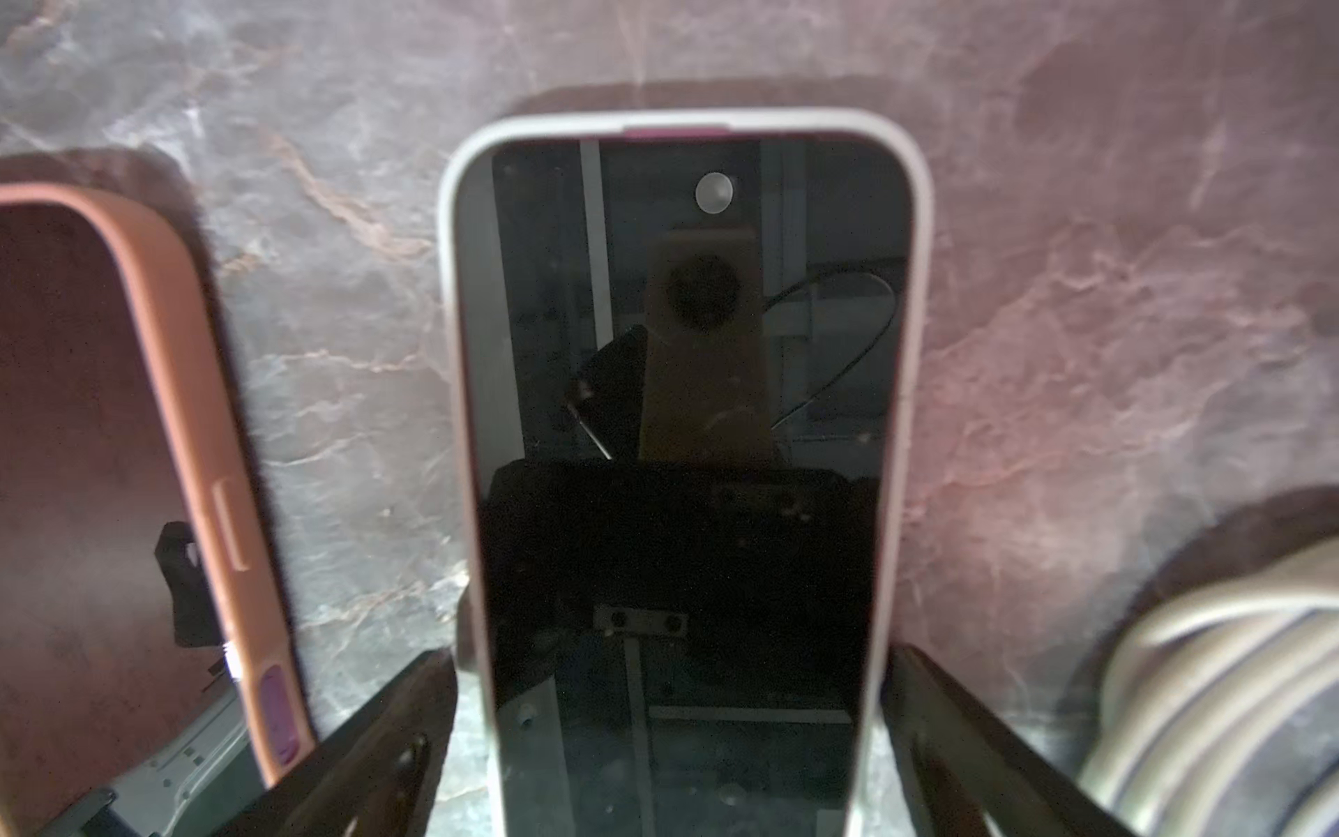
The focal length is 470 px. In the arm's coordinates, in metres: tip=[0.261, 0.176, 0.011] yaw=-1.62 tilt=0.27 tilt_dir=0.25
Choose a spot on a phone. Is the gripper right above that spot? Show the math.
Phone: at (657, 542)
Where the gripper would land: (663, 679)
Offset right in the image ≈ -0.001 m
Offset up in the image ≈ 0.029 m
Image right, in the arm's axes = (cos(yaw), sin(yaw)) = (cos(-1.62), sin(-1.62)) = (-0.049, -0.999)
Image up, in the arm's axes = (-sin(yaw), cos(yaw)) = (0.999, -0.049)
Move = offset right * image right + offset up * image up = -0.001 * (-0.049, -0.999) + 0.029 * (0.999, -0.049) = (0.029, 0.000) m
Target = tip + move = (0.261, 0.176) + (0.029, 0.000) = (0.290, 0.176) m
Distance to move = sqrt(0.029^2 + 0.000^2) = 0.029 m
Lined up (within 0.02 m)? 0.029 >= 0.02, so no
